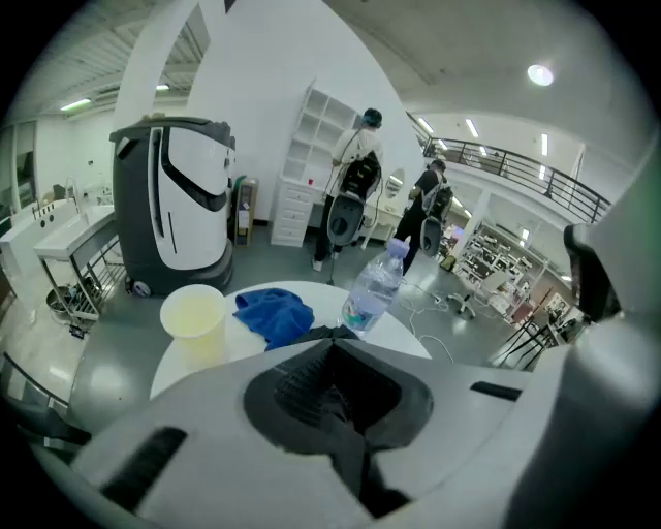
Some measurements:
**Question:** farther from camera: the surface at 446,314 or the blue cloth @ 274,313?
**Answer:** The surface at 446,314.

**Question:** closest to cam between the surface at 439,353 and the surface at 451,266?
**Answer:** The surface at 439,353.

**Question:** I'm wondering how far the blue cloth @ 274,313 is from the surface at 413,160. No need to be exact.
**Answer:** 364 cm.

